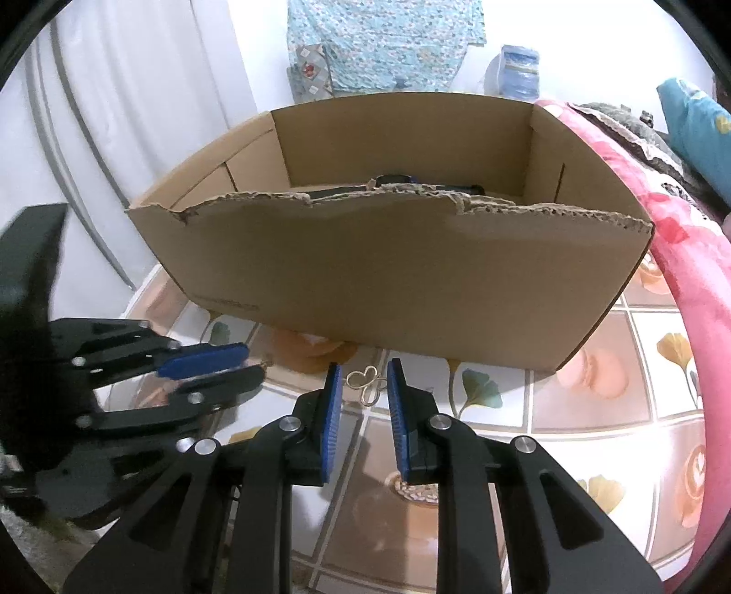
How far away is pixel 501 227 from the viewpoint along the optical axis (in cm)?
8.2

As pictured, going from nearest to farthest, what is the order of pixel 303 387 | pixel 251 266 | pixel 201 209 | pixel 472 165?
pixel 201 209, pixel 251 266, pixel 303 387, pixel 472 165

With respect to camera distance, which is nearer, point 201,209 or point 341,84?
point 201,209

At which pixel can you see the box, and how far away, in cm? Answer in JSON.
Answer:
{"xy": [411, 274], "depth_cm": 11.4}

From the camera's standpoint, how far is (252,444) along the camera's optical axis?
0.214ft

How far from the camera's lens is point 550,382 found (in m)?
0.139

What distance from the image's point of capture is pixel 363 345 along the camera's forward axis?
179 millimetres

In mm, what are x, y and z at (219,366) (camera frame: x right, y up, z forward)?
(-85, -39, 150)

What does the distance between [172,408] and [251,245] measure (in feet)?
0.289

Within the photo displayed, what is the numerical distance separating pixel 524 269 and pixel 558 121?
0.501 ft

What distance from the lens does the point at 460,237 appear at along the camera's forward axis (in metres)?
0.092

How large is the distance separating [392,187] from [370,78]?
6.667ft

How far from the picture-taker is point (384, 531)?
10.7cm

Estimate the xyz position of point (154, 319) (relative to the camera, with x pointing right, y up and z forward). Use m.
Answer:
(-0.210, -0.017, 0.227)

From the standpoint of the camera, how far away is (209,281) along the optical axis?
0.572 feet

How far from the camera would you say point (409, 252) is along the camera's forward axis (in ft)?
0.343

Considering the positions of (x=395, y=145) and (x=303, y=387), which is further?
(x=395, y=145)

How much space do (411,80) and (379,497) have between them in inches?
81.26

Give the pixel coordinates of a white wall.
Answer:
(262,57)

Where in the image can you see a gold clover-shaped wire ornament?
[366,383]
